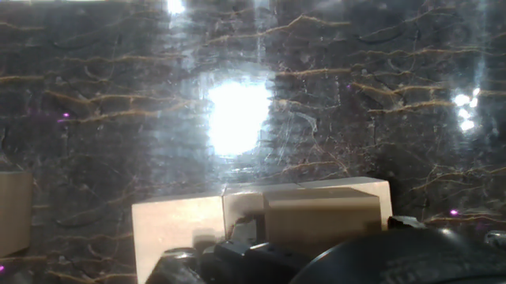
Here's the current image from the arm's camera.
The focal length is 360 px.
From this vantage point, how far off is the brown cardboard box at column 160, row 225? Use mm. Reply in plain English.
The distance from the camera to the brown cardboard box at column 160, row 225 is 240 mm.
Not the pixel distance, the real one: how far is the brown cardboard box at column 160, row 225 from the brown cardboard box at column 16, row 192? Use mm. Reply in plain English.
The straight-line distance between the brown cardboard box at column 160, row 225 and the brown cardboard box at column 16, row 192 is 124 mm.
